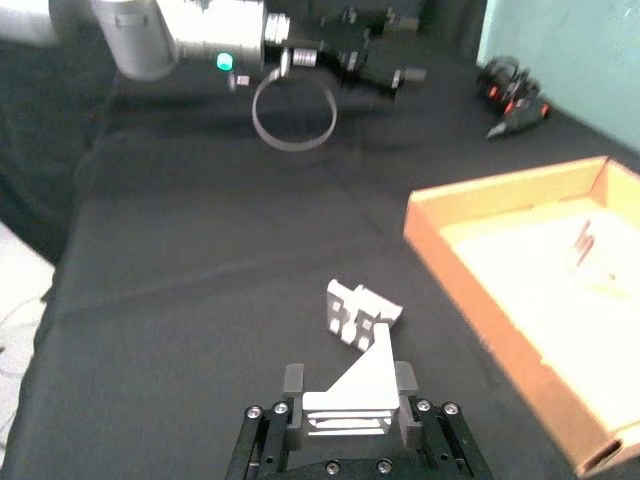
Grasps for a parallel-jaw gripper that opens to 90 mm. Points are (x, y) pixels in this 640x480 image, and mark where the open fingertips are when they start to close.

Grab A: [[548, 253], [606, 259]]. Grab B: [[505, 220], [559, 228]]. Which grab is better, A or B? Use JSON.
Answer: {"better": "A", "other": "misses"}

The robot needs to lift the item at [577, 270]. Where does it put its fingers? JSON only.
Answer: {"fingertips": [[551, 256], [607, 265]]}

